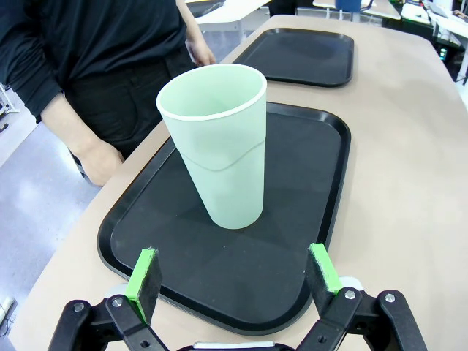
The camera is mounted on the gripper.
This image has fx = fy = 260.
depth of the tumbler @ (219,147) (mm) = 191
width of the tumbler @ (219,147) (mm) = 74
